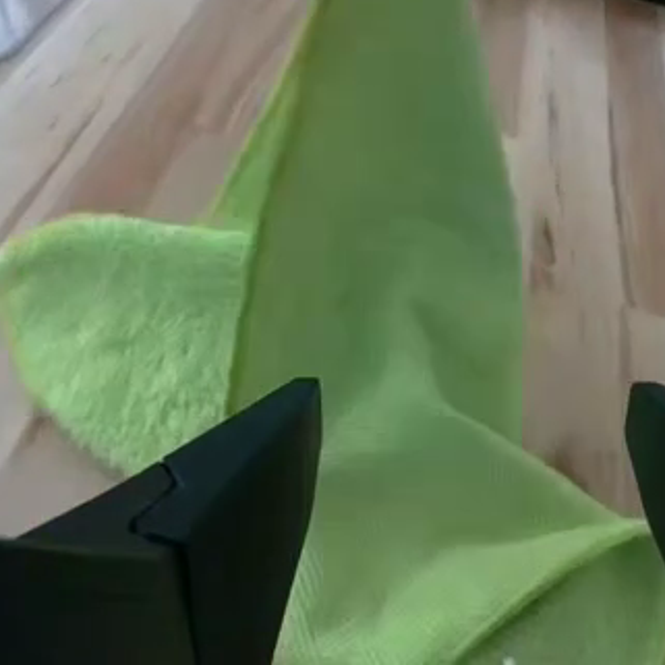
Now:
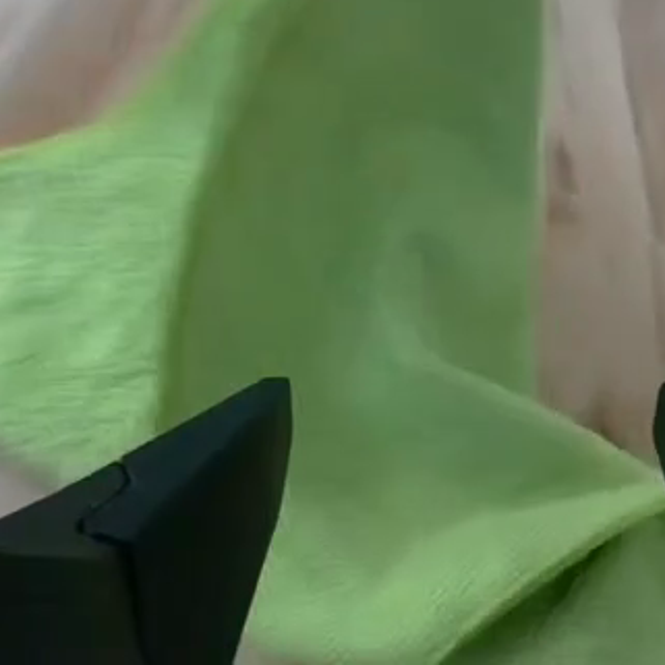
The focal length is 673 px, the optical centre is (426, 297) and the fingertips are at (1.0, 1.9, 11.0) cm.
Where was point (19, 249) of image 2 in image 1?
[103, 301]
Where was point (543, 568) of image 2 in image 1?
[515, 600]
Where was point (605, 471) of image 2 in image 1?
[569, 509]
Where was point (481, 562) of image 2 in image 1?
[465, 594]
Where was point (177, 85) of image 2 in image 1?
[233, 202]
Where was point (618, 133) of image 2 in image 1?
[599, 212]
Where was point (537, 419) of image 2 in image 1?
[508, 460]
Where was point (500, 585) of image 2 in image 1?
[480, 616]
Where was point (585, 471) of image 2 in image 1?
[547, 505]
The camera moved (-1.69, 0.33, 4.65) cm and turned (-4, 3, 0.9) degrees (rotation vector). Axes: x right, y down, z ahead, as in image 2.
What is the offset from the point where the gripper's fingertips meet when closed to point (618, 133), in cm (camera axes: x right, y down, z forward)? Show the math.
Same point in image 1: (599, 212)
Lens distortion: small
With the camera's turn undone = (599, 212) rotated by (4, -3, -0.9) degrees = (562, 163)
Parallax in x = 562 − 618 = -56 px
Pixels from centre = 562 − 426 = 136 px
Depth = (focal length × move right − pixels from centre × move ahead) / parallax = (673 × (-1.69) − 136 × 4.65) / (-56) = (-1137.37 − 632.4) / (-56) = -1769.77 / (-56) = 31.6 cm
Right of the camera = (x − centre x) × depth / focal length = (618 − 426) × 31.6 / 673 = 9.0 cm
Down from the camera = (y − centre y) × depth / focal length = (133 − 297) × 31.6 / 673 = -7.7 cm
From the fingertips = (right, down, depth) − fingertips = (9.0, -7.7, 31.6) − (1.0, 1.9, 11.0) = (8.0, -9.6, 20.6) cm
Between the fingers? no
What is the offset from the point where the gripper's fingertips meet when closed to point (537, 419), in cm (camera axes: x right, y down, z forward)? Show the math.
Same point in image 1: (508, 460)
Lens distortion: small
With the camera's turn undone = (508, 460) rotated by (4, -3, -0.9) degrees = (474, 409)
Parallax in x = 474 − 537 = -63 px
Pixels from centre = 474 − 426 = 48 px
Depth = (focal length × move right − pixels from centre × move ahead) / parallax = (673 × (-1.69) − 48 × 4.65) / (-63) = (-1137.37 − 223.2) / (-63) = -1360.57 / (-63) = 21.6 cm
Right of the camera = (x − centre x) × depth / focal length = (537 − 426) × 21.6 / 673 = 3.6 cm
Down from the camera = (y − centre y) × depth / focal length = (419 − 297) × 21.6 / 673 = 3.9 cm
From the fingertips = (right, down, depth) − fingertips = (3.6, 3.9, 21.6) − (1.0, 1.9, 11.0) = (2.6, 2.0, 10.6) cm
Between the fingers? no
